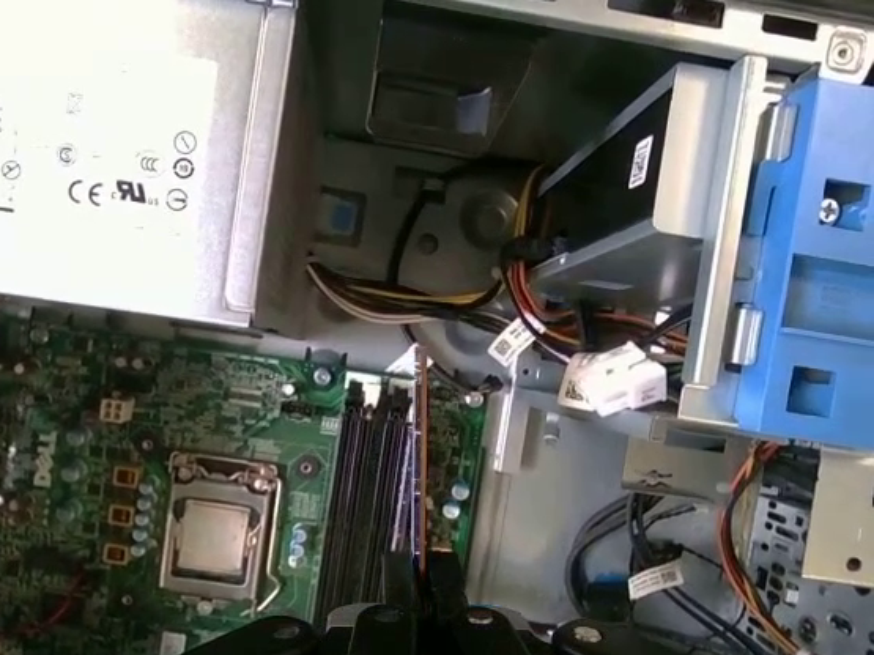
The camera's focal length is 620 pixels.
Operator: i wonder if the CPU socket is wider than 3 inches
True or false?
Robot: false
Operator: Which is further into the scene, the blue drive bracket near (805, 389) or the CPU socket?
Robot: CPU socket
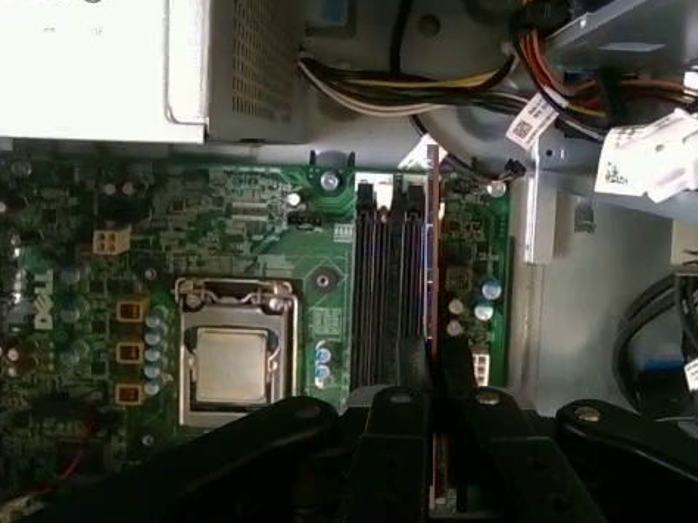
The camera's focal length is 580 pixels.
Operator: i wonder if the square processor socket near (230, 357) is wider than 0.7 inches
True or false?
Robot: true
